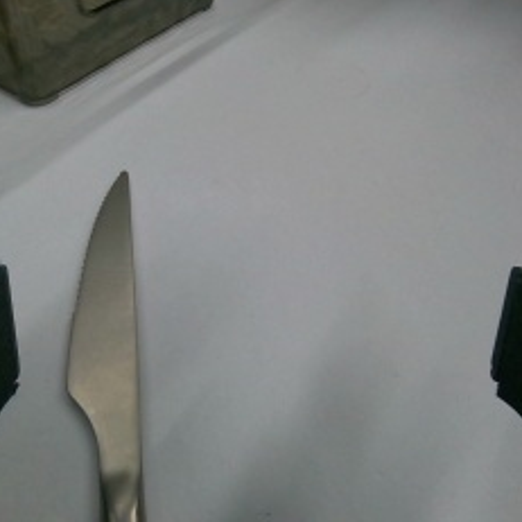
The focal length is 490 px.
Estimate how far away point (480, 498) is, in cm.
13.6
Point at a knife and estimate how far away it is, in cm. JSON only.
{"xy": [102, 358], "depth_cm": 15.1}
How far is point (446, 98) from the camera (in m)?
0.26
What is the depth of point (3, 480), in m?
0.13
